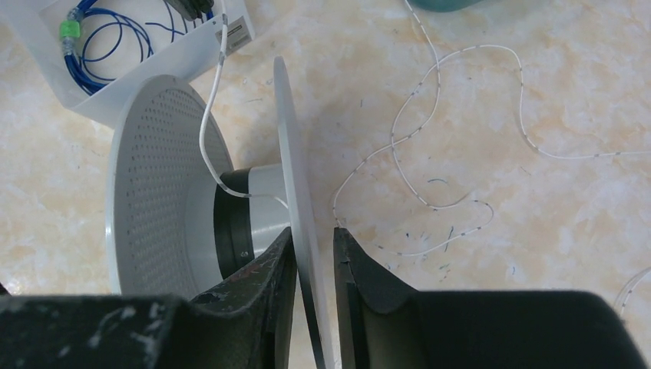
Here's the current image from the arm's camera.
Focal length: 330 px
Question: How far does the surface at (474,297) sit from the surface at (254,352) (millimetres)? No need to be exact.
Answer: 44 mm

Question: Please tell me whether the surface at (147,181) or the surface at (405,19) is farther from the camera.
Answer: the surface at (405,19)

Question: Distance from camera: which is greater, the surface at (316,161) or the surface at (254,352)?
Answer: the surface at (316,161)

